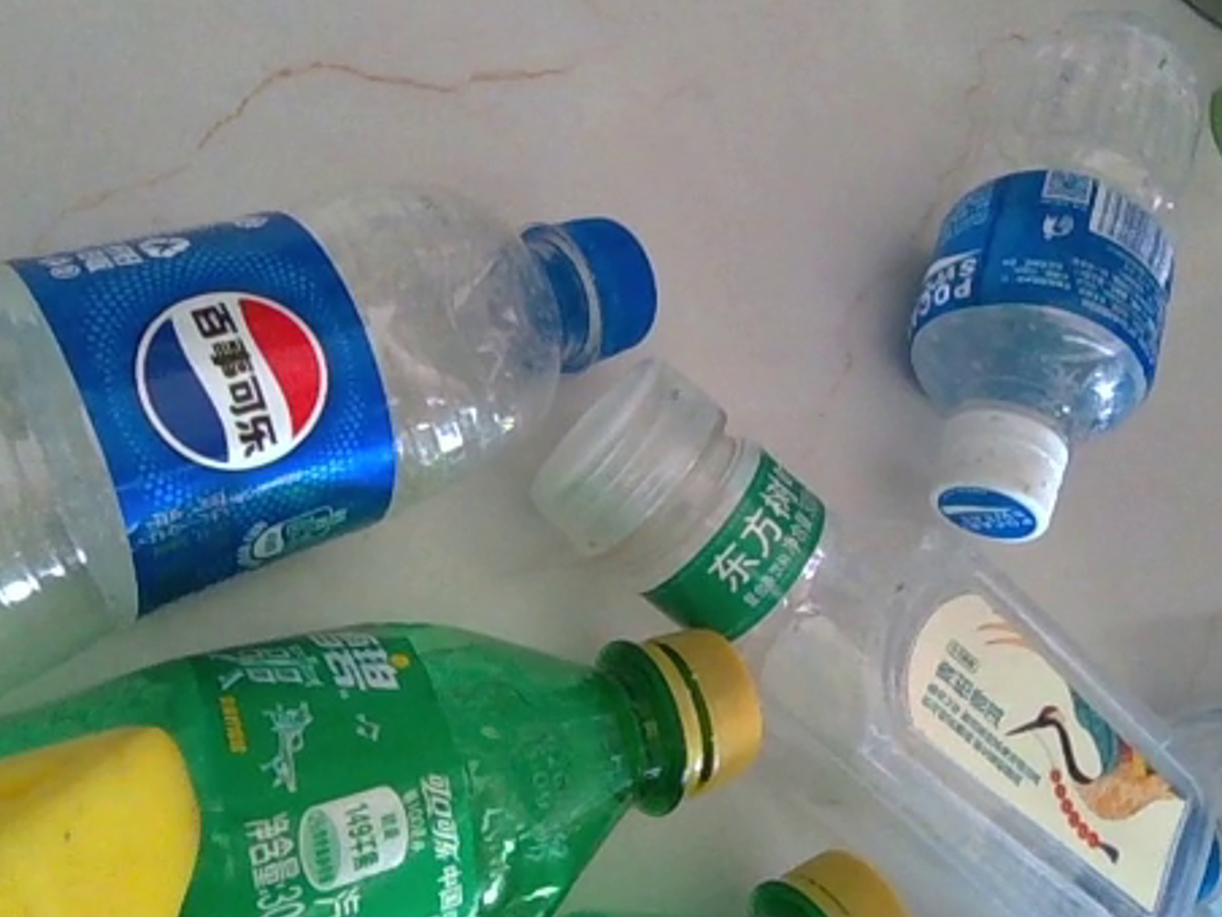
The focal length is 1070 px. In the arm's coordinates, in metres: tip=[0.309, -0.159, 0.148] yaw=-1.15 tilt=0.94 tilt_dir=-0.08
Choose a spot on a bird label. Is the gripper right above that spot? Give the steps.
Bird label: at (1025, 739)
Where the gripper would land: (447, 778)
Offset right in the image ≈ 0.118 m
Offset up in the image ≈ 0.005 m
Image right, in the arm's axes = (cos(yaw), sin(yaw)) = (cos(-1.15), sin(-1.15)) = (0.408, -0.913)
Image up, in the arm's axes = (-sin(yaw), cos(yaw)) = (0.913, 0.408)
Move = offset right · image right + offset up · image up = 0.118 · (0.408, -0.913) + 0.005 · (0.913, 0.408) = (0.053, -0.106) m
Goal = tip + move = (0.309, -0.159) + (0.053, -0.106) = (0.362, -0.265) m
Length of the move = √(0.053² + (-0.106)²) = 0.119 m
Lined up (within 0.02 m)? 0.119 ≥ 0.02, so no
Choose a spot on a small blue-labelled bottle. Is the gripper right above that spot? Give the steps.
Small blue-labelled bottle: at (1050, 279)
Where the gripper would land: (447, 778)
Offset right in the image ≈ 0.143 m
Offset up in the image ≈ 0.111 m
Image right, in the arm's axes = (cos(yaw), sin(yaw)) = (cos(-1.15), sin(-1.15)) = (0.408, -0.913)
Image up, in the arm's axes = (-sin(yaw), cos(yaw)) = (0.913, 0.408)
Move = offset right · image right + offset up · image up = 0.143 · (0.408, -0.913) + 0.111 · (0.913, 0.408) = (0.160, -0.085) m
Goal = tip + move = (0.309, -0.159) + (0.160, -0.085) = (0.469, -0.244) m
Length of the move = √(0.160² + (-0.085)²) = 0.181 m
Lined up (within 0.02 m)? 0.181 ≥ 0.02, so no
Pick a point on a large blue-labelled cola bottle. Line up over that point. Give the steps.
Large blue-labelled cola bottle: at (214, 401)
Where the gripper would land: (447, 778)
Offset right in the image ≈ -0.036 m
Offset up in the image ≈ 0.051 m
Image right, in the arm's axes = (cos(yaw), sin(yaw)) = (cos(-1.15), sin(-1.15)) = (0.408, -0.913)
Image up, in the arm's axes = (-sin(yaw), cos(yaw)) = (0.913, 0.408)
Move = offset right · image right + offset up · image up = -0.036 · (0.408, -0.913) + 0.051 · (0.913, 0.408) = (0.032, 0.054) m
Goal = tip + move = (0.309, -0.159) + (0.032, 0.054) = (0.341, -0.105) m
Length of the move = √(0.032² + 0.054²) = 0.063 m
Lined up before the move (within 0.02 m)? 0.063 ≥ 0.02, so no
